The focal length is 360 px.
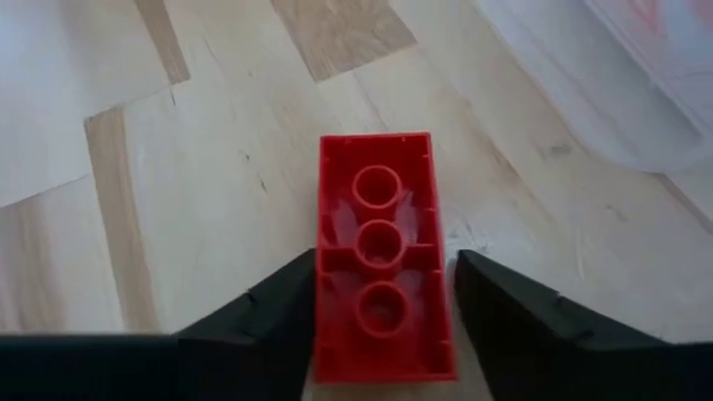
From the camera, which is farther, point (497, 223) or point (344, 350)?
point (497, 223)

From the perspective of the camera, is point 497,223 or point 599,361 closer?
point 599,361

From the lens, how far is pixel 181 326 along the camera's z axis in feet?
0.328

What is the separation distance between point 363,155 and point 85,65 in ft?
0.391

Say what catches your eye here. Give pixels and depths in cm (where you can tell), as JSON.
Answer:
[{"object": "red brick", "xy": [380, 256]}, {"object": "tabletop", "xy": [201, 177], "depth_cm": 11.7}]

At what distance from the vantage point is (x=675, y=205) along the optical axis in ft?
0.349

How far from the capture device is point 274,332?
63 millimetres

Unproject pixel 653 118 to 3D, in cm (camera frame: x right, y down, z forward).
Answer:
(9.7, -2.7, 11.8)

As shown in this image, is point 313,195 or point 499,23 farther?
point 499,23

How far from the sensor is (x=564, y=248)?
4.07 inches

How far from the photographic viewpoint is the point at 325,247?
3.47 inches

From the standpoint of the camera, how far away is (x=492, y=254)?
0.104 m

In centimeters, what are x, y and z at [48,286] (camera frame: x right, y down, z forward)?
(-9.1, 2.5, 10.6)

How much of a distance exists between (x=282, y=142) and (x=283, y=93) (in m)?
0.020

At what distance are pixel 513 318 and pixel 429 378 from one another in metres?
0.022

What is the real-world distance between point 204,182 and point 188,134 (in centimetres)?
2.0

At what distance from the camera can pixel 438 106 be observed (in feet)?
0.404

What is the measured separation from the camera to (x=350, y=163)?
0.338 feet
